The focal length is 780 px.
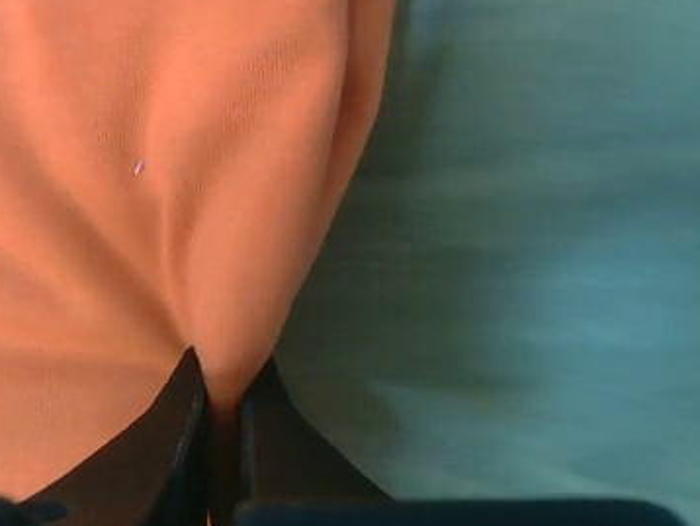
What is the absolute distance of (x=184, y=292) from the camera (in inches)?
5.51

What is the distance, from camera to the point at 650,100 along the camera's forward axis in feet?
0.420

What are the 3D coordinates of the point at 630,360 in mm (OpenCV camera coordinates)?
(50, 18, 145)

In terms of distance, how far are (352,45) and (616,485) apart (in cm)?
9.7

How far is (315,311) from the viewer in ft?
0.501

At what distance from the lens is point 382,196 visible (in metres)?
0.142

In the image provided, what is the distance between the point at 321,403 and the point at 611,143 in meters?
0.074

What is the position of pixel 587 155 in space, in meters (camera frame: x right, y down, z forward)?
(0.039, -0.018, 0.133)

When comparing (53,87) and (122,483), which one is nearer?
(122,483)

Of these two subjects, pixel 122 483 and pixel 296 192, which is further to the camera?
pixel 296 192

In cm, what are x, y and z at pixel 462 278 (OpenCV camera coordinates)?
(2.0, 0.3, 14.5)

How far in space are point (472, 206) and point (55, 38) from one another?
0.081 metres

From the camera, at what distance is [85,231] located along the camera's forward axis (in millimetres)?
145

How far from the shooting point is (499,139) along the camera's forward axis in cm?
13.4

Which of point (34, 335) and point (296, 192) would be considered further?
point (34, 335)

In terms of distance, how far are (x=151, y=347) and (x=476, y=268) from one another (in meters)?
0.065

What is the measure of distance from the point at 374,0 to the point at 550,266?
55mm

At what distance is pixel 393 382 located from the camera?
0.155 meters

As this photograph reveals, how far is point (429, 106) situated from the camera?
134 millimetres

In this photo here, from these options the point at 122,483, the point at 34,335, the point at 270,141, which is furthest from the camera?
the point at 34,335

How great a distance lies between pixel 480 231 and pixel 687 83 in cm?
4.0

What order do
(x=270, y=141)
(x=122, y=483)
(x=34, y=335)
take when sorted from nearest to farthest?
(x=122, y=483), (x=270, y=141), (x=34, y=335)

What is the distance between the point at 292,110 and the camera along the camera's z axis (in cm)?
12.4
